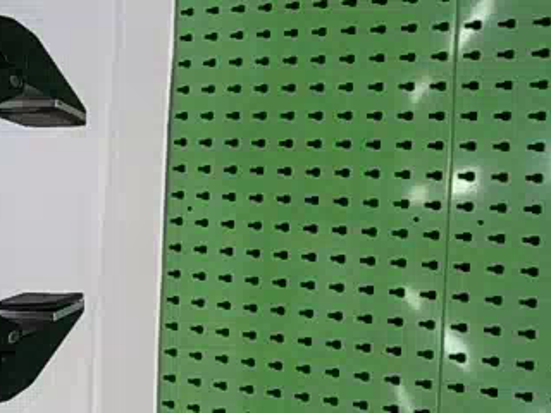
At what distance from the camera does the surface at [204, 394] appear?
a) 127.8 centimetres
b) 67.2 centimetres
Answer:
b
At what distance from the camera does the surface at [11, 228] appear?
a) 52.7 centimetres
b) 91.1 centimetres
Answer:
a
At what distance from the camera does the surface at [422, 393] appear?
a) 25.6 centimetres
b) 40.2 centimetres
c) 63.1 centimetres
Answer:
c
